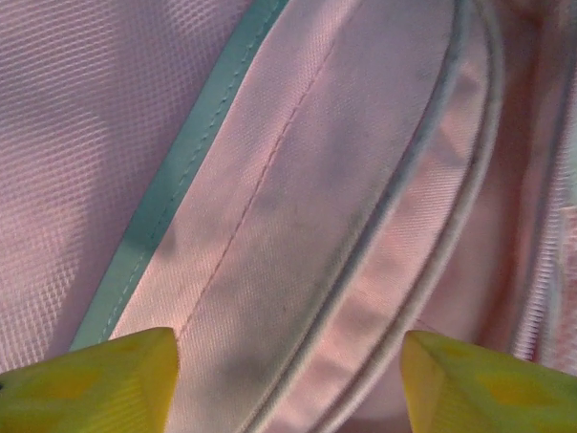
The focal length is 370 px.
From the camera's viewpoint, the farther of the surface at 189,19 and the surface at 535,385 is the surface at 189,19.
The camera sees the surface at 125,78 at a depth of 4 inches.
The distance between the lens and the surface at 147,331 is 3 inches.
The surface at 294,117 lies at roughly 4 inches from the camera.
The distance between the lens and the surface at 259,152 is 4 inches.
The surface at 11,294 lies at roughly 4 inches from the camera.
